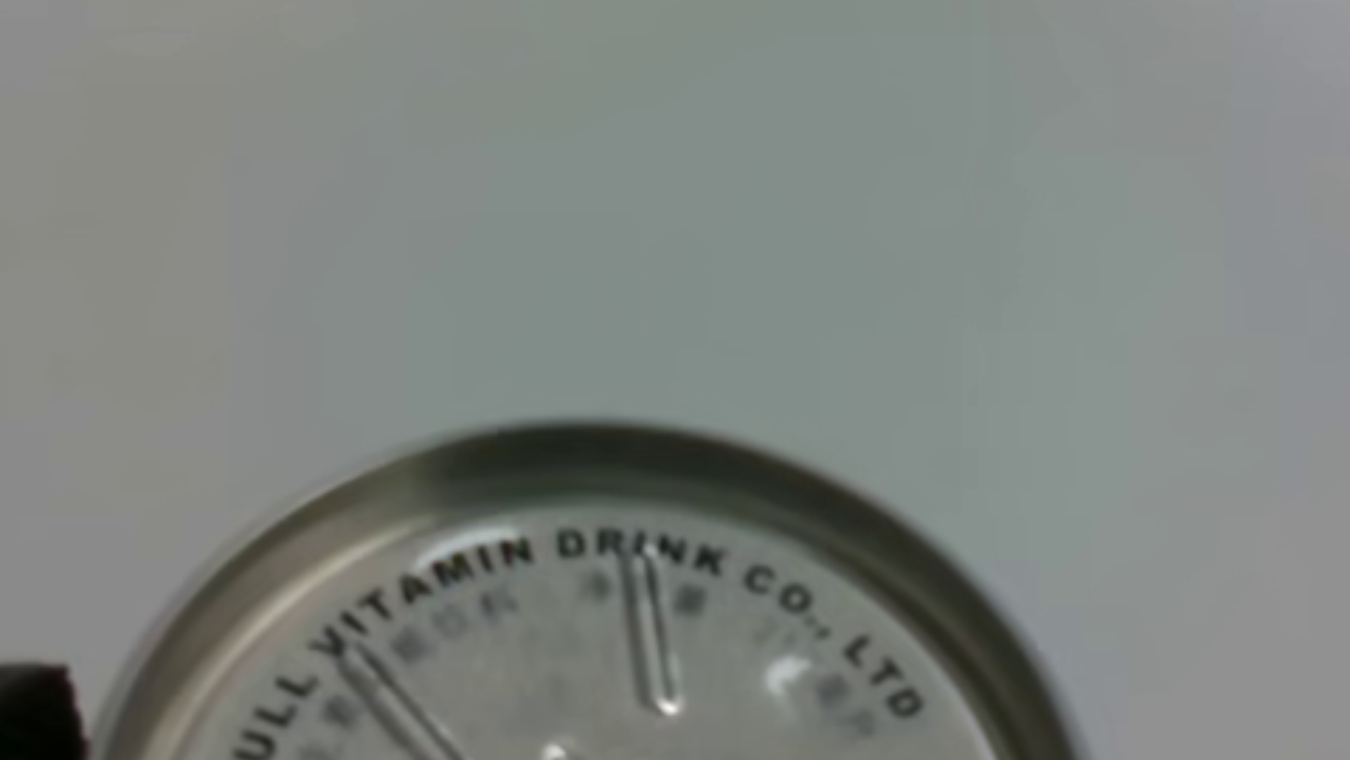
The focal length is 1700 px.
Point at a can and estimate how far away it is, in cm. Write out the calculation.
Location: (600, 713)
Endpoints: (113, 693), (1053, 693)
Size in pixels = 1053 - 113 = 940 px
Actual size ≈ 5.4 cm
Distance from the camera = focal length · actual size / size in pixels = 1700 · 5.4 / 940 = 9.8 cm
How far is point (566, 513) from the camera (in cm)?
11.0
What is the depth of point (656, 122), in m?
0.28
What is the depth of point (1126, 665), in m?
0.22
